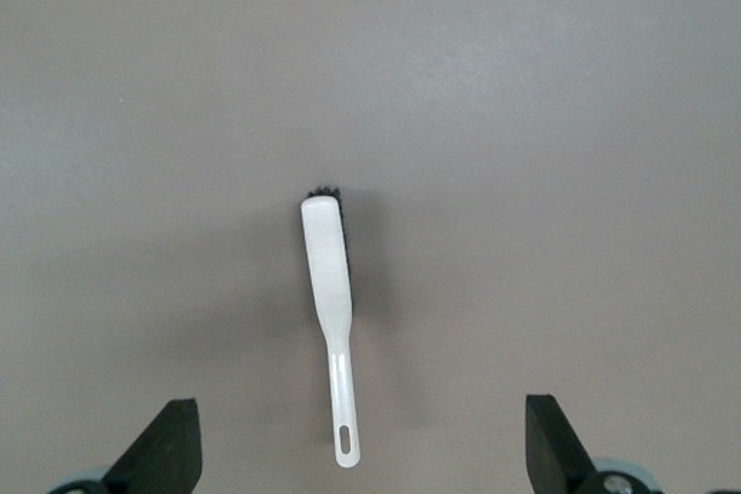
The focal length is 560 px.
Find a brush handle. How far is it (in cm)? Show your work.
Position in the image: (341, 358)
Endpoints: (336, 341), (349, 466)
Span in the image = √((349 - 336)² + (466 - 341)²) = 126 px
Real span ≈ 12.6 cm
Distance from the camera = focal length × real span / span in the image = 560 × 12.6 / 126 = 56.0 cm
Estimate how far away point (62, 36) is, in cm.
58.4
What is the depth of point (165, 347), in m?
0.633
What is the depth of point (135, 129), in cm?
59.8
